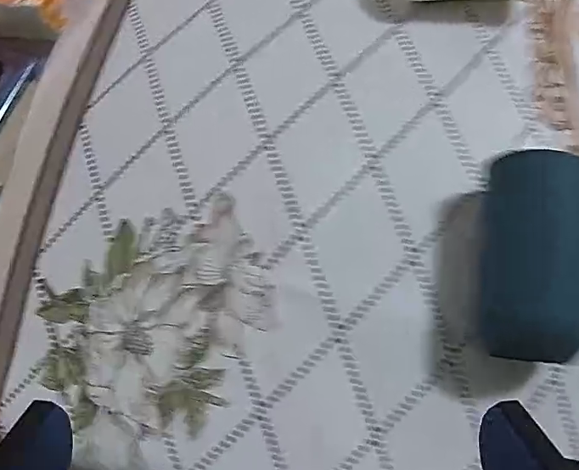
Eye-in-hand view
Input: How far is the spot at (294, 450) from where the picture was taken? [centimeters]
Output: 29 cm
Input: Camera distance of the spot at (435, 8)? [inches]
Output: 14 in
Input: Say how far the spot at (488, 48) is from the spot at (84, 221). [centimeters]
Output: 31 cm
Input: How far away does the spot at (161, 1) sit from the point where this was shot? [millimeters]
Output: 372 mm
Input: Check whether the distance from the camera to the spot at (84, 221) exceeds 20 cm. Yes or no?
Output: yes
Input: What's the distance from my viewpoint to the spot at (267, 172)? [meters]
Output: 0.33 m
